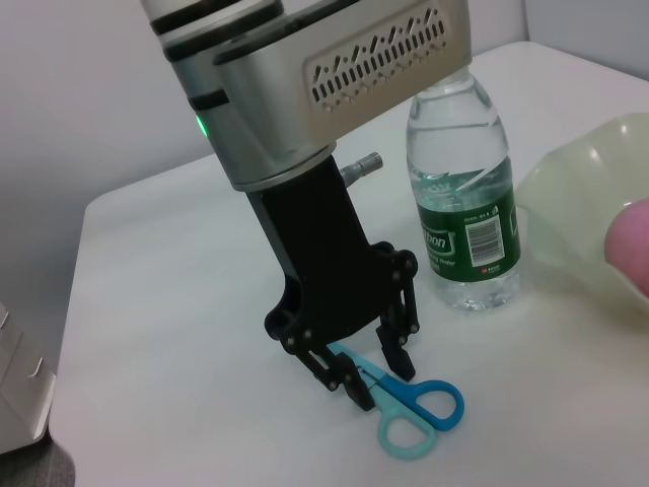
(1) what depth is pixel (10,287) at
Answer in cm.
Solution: Around 78.9 cm
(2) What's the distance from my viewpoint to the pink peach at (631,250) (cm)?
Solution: Around 34.8 cm
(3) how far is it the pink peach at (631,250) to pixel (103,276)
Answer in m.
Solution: Around 0.444 m
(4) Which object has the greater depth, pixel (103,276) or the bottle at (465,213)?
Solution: Pixel (103,276)
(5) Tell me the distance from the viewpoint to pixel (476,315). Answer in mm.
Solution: Around 400 mm
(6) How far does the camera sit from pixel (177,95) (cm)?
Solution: Around 72.7 cm
